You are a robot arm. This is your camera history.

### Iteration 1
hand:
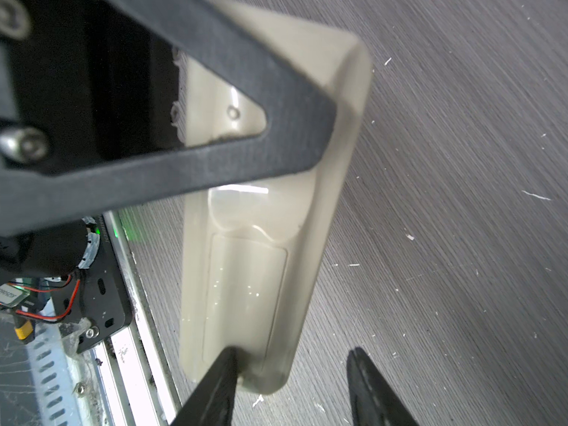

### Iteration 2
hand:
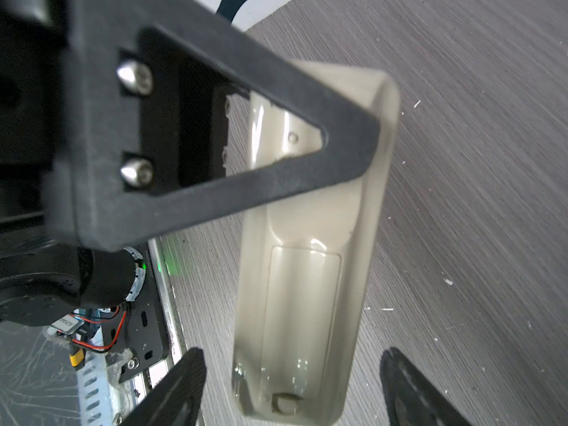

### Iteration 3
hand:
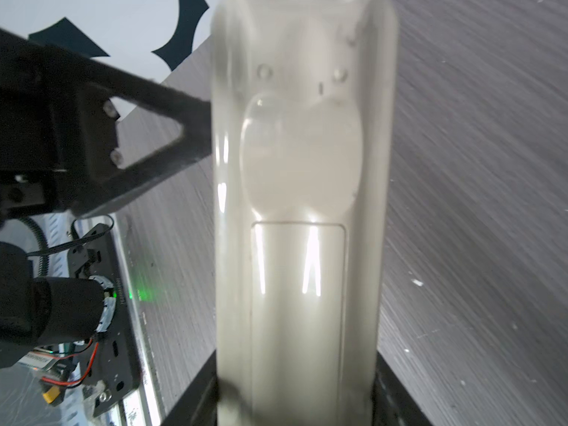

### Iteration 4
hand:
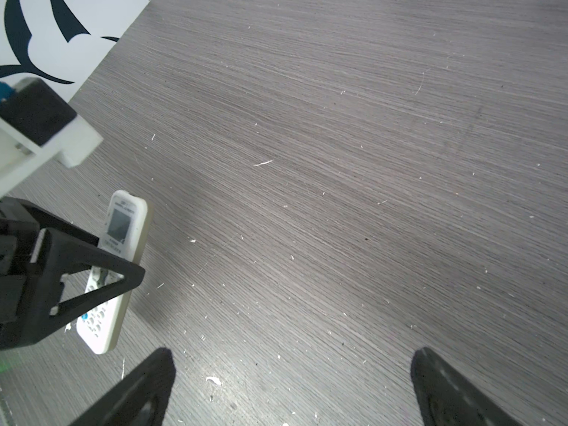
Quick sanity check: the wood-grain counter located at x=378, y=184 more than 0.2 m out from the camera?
Yes
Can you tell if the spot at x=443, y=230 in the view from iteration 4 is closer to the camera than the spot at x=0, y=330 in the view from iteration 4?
No
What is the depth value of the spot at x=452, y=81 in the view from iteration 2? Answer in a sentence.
The spot at x=452, y=81 in the view from iteration 2 sits about 0.265 m away.
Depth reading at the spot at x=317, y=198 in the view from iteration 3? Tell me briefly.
About 0.061 m.
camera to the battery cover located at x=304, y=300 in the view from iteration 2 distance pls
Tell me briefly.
It's roughly 0.084 m from the lens.
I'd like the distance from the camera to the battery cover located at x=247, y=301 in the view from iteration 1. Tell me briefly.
0.081 m.
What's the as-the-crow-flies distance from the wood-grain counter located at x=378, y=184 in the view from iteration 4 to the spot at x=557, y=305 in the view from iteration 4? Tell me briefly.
Approximately 0.158 m.
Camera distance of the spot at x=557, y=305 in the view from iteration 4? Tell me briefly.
Estimated at 0.175 m.
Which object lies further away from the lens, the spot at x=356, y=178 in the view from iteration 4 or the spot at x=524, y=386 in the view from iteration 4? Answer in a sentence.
My answer is the spot at x=356, y=178 in the view from iteration 4.
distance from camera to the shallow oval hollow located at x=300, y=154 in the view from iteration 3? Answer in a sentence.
The shallow oval hollow located at x=300, y=154 in the view from iteration 3 sits about 0.061 m away.
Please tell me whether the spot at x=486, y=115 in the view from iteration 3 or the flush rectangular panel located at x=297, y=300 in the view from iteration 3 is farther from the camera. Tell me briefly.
the spot at x=486, y=115 in the view from iteration 3
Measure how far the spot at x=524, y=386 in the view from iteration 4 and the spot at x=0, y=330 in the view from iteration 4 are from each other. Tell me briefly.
Best guess: 0.340 m.
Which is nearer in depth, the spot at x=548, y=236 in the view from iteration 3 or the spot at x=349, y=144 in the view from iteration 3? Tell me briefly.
It's the spot at x=349, y=144 in the view from iteration 3.
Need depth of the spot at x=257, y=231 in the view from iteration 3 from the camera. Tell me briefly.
Somewhere near 0.063 m.
